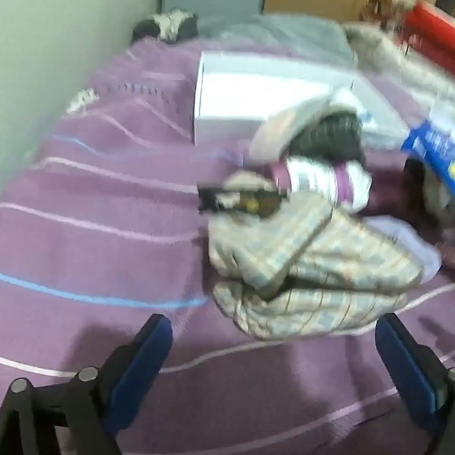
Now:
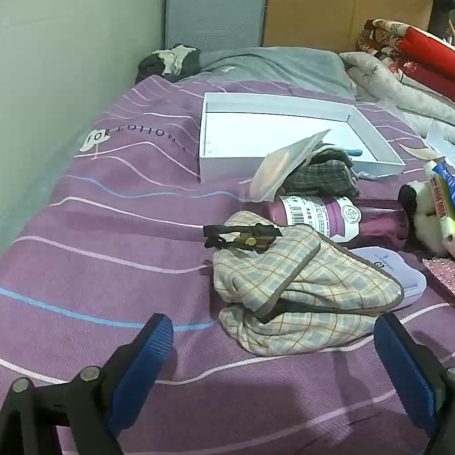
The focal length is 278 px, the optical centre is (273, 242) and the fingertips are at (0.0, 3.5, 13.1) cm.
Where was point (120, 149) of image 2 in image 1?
[108, 107]
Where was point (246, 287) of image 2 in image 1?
[249, 261]
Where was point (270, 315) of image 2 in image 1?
[275, 293]
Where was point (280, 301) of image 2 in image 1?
[288, 278]
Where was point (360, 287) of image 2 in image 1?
[377, 263]
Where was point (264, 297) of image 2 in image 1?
[270, 273]
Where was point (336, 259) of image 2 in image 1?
[349, 230]
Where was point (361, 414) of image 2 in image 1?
[376, 409]
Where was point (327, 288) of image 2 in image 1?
[341, 264]
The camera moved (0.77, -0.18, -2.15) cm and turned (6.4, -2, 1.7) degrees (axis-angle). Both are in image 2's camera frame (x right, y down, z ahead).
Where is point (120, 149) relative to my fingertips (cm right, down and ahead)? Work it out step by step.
In image 1: (108, 107)
Lens distortion: too large to triangulate
Depth by eye ~ 26.7 cm
Right of the camera ~ -17.3 cm
Down from the camera ~ -10.6 cm
From the fingertips = (right, down, depth) - fingertips = (-17.3, -10.6, 26.7) - (0.0, 3.5, 13.1) = (-17.3, -14.1, 13.6) cm
Between the fingers? no
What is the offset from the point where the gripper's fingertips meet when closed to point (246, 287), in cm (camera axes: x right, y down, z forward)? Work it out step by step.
In image 1: (249, 261)
Lens distortion: small
Without the rotation = (249, 261) rotated by (-6.4, 2, -1.7) degrees = (260, 293)
Parallax in x = 260 - 246 = 14 px
Pixels from centre = 260 - 273 = -13 px
Depth = (focal length * move right - pixels from centre * move ahead) / parallax = (278 * 0.77 - (-13) * (-2.15)) / 14 = (214.06 - 27.95) / 14 = 186.11 / 14 = 13.3 cm
Right of the camera = (x - centre x) * depth / focal length = (246 - 273) * 13.3 / 278 = -1.3 cm
Down from the camera = (y - centre y) * depth / focal length = (287 - 242) * 13.3 / 278 = 2.2 cm
From the fingertips = (right, down, depth) - fingertips = (-1.3, 2.2, 13.3) - (0.0, 3.5, 13.1) = (-1.3, -1.3, 0.2) cm
Between the fingers? maybe
